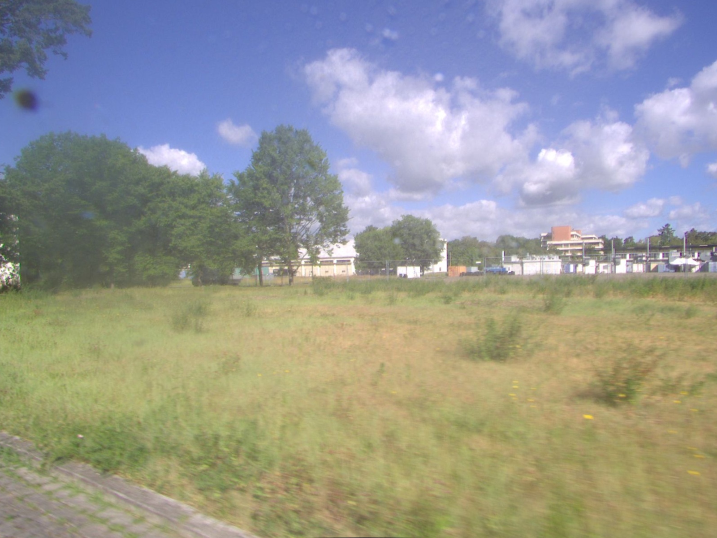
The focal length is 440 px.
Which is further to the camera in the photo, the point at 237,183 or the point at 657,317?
the point at 237,183

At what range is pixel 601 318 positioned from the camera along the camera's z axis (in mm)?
12343

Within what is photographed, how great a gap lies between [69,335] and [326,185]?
2315cm

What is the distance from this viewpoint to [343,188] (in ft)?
110

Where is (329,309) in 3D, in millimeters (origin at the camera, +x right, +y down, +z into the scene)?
(-1035, 1386, 15787)

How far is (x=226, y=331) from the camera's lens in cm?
998

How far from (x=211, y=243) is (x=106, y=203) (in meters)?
8.99

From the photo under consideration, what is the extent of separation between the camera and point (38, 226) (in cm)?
4823

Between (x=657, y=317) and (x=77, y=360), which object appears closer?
(x=77, y=360)

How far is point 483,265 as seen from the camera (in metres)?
28.2

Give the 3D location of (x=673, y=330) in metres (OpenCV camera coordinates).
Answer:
(7.25, 1.37, 10.09)

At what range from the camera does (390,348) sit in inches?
328

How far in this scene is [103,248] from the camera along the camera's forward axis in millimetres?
35485

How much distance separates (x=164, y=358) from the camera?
7.43m

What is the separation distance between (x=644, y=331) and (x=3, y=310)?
64.9 feet

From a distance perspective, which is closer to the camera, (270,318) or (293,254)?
(270,318)

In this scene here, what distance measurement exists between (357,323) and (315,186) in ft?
65.0

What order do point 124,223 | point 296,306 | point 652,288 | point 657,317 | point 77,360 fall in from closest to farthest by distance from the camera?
point 77,360
point 657,317
point 296,306
point 652,288
point 124,223

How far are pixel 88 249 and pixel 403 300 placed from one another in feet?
101

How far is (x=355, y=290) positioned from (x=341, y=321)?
1197 centimetres

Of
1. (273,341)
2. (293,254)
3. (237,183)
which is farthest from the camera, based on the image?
(237,183)

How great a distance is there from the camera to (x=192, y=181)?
3727 cm

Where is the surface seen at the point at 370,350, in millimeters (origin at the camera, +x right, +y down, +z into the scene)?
(225, 1459, 8155)
